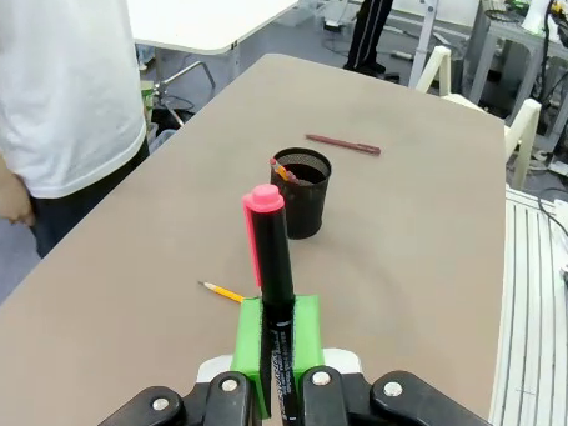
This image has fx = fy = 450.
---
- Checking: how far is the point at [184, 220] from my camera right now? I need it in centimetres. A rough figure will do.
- about 65 cm
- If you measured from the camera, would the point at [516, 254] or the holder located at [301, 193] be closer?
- the holder located at [301, 193]
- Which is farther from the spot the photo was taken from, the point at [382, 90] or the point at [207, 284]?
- the point at [382, 90]
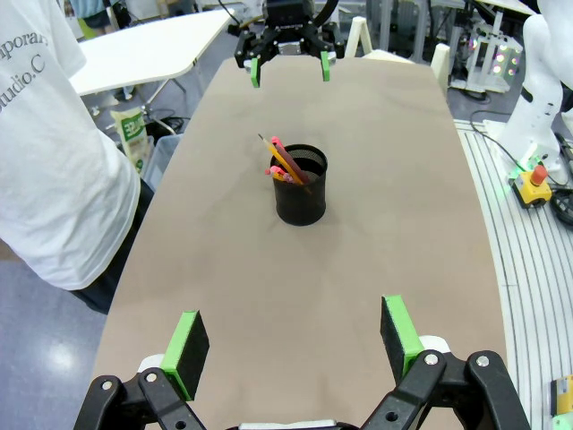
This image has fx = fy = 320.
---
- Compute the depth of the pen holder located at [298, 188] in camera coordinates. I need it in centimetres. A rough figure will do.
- about 44 cm
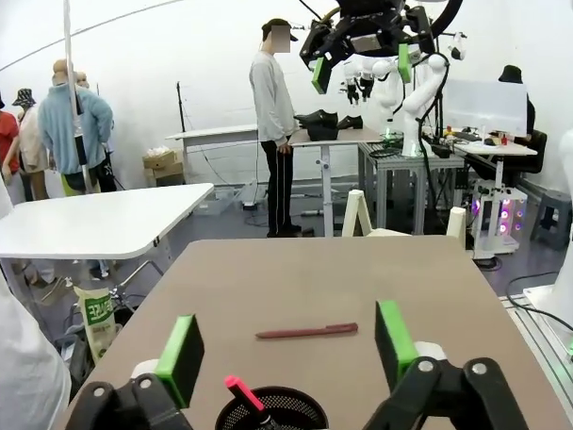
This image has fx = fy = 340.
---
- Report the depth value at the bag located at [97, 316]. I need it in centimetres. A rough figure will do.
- about 154 cm
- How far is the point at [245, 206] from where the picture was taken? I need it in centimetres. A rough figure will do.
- about 380 cm
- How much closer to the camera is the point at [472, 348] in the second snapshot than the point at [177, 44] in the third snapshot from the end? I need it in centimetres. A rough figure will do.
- 74 cm
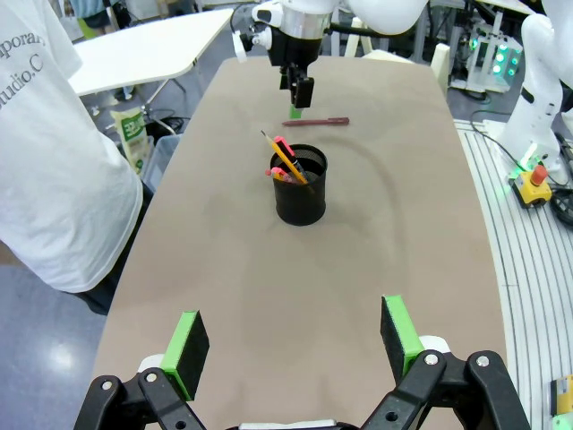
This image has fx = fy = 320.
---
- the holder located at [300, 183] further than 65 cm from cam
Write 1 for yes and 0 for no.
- 0
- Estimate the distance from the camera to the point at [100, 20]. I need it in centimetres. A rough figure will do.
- about 201 cm
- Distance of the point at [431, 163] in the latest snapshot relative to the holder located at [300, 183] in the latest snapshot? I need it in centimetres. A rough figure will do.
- about 30 cm
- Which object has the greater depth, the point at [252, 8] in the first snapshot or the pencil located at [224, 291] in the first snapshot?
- the point at [252, 8] in the first snapshot
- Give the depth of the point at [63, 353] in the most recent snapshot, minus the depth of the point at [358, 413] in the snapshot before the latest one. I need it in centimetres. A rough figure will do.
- 99 cm
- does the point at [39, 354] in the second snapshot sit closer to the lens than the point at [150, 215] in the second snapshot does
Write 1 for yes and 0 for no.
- 0
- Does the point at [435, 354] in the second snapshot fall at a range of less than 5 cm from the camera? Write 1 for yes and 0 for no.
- 0
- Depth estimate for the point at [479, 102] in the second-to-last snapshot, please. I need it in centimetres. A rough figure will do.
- about 213 cm
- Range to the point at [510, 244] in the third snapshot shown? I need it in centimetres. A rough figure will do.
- about 237 cm
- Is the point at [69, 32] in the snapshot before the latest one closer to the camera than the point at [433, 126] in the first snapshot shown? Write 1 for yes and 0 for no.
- 0
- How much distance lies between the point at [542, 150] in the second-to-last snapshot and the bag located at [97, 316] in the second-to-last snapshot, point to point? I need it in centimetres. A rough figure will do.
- about 361 cm
